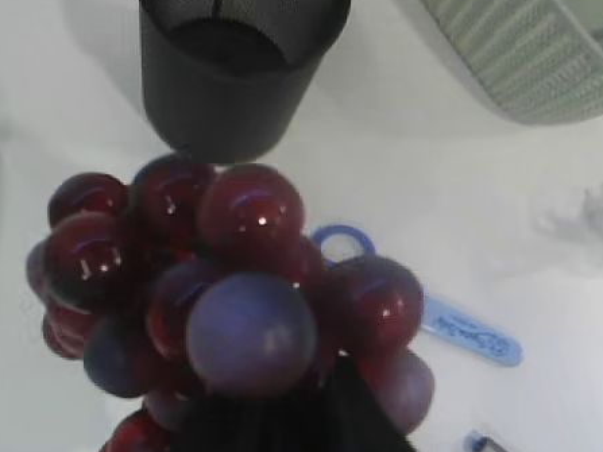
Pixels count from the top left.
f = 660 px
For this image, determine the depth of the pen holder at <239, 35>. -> Maybe 34.1 cm.
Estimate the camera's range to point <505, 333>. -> Roughly 34.7 cm.
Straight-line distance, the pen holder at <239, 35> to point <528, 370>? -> My estimate is 22.7 cm.
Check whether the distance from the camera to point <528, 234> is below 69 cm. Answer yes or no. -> Yes
